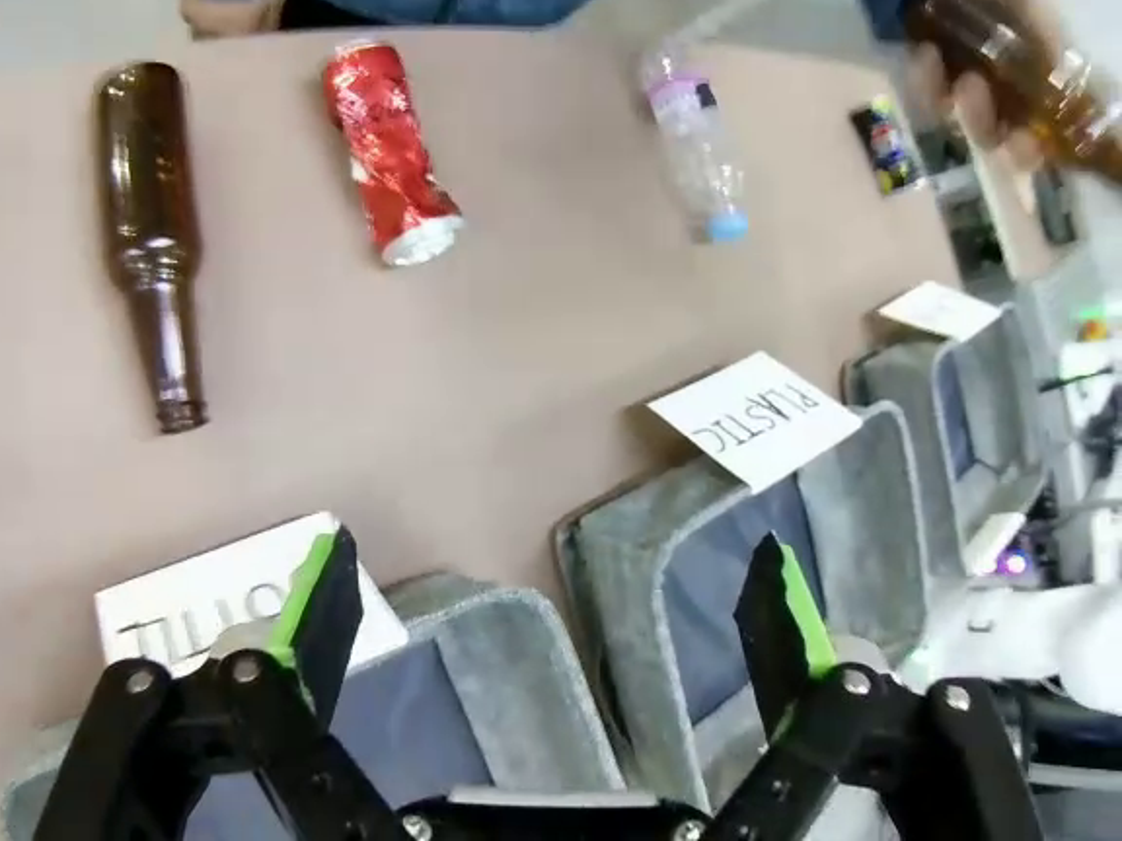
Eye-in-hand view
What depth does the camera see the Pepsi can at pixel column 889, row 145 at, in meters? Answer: 0.734 meters
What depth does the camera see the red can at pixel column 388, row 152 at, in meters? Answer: 0.389 meters
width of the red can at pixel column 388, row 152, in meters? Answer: 0.044 meters
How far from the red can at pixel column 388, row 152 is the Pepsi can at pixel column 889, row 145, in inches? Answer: 25.9 inches
